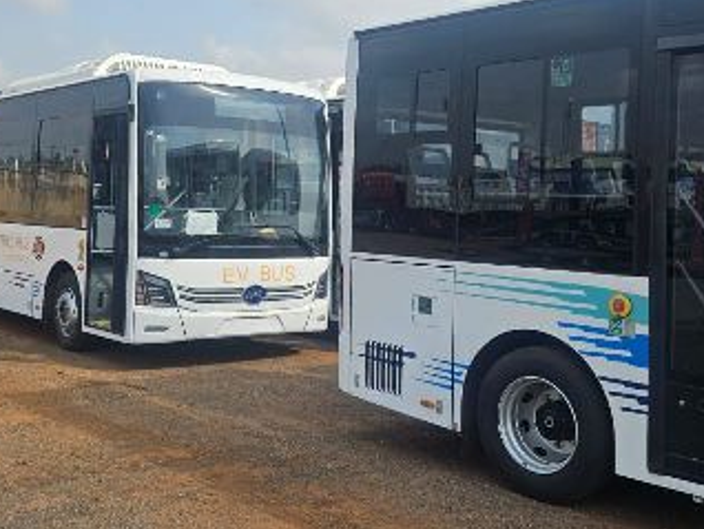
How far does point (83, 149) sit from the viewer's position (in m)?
10.7

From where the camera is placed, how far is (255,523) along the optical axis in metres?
5.35

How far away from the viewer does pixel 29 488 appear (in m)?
5.81

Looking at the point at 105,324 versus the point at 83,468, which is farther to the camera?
the point at 105,324

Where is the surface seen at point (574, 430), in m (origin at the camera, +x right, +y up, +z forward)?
(1.30, -0.97, 5.93)

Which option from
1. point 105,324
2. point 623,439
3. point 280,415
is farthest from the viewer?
point 105,324

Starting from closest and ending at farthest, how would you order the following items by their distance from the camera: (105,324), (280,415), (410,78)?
1. (410,78)
2. (280,415)
3. (105,324)

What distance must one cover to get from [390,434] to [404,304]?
4.31 ft

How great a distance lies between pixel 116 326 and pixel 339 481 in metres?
4.56

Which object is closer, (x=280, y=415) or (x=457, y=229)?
(x=457, y=229)

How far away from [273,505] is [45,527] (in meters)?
1.28

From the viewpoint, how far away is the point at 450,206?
20.9 ft

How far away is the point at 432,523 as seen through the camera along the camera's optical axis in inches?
217

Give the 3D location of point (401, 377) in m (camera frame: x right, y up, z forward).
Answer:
(0.33, -0.76, 6.77)

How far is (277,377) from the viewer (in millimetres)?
9824

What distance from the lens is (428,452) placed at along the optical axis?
7104 mm

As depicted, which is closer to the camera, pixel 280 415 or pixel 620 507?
pixel 620 507

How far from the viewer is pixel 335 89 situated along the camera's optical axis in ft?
45.2

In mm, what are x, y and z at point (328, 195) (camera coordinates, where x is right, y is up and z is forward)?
(-264, 768, 10855)

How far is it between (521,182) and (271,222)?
16.1 feet

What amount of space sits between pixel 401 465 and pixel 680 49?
320cm

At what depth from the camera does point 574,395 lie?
568 cm

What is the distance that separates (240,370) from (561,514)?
4974 mm
